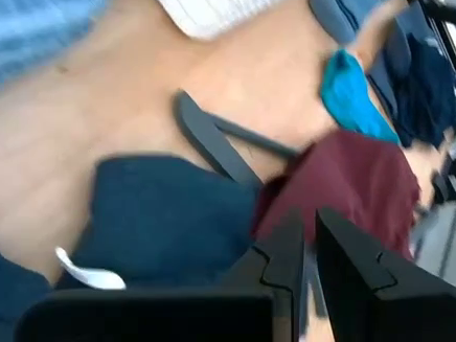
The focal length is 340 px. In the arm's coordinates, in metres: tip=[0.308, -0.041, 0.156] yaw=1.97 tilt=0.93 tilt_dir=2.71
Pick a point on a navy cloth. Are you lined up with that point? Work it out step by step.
Navy cloth: at (168, 217)
Going straight down, the gripper lands at: (132, 224)
Offset right in the image ≈ 0.023 m
Offset up in the image ≈ 0.006 m
Image right, in the arm's axes = (cos(yaw), sin(yaw)) = (cos(1.97), sin(1.97)) = (-0.389, 0.921)
Image up, in the arm's axes = (-sin(yaw), cos(yaw)) = (-0.921, -0.389)
Move = offset right × image right + offset up × image up = 0.023 × (-0.389, 0.921) + 0.006 × (-0.921, -0.389) = (-0.014, 0.019) m
Goal = tip + move = (0.308, -0.041) + (-0.014, 0.019) = (0.294, -0.022) m
Distance to move = √((-0.014)² + 0.019²) = 0.024 m
Lined up (within 0.02 m)? 0.024 ≥ 0.02, so no
